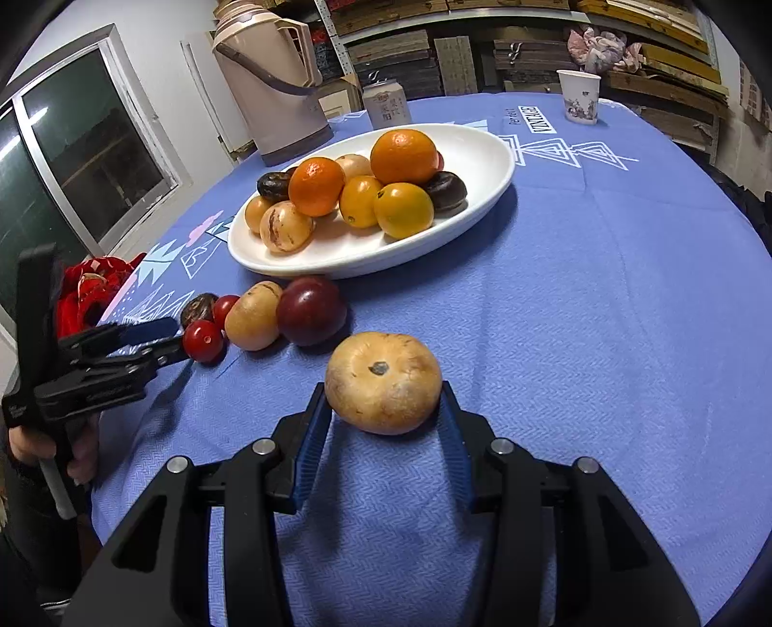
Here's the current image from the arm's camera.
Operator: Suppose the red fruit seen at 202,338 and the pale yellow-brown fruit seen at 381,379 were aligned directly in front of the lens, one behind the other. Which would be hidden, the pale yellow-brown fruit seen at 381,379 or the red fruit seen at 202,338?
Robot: the red fruit
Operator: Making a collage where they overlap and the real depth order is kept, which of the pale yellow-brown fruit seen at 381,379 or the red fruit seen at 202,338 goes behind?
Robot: the red fruit
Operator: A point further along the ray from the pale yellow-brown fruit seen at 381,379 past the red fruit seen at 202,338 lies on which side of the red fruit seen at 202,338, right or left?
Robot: left
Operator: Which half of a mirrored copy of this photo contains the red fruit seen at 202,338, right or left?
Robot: right
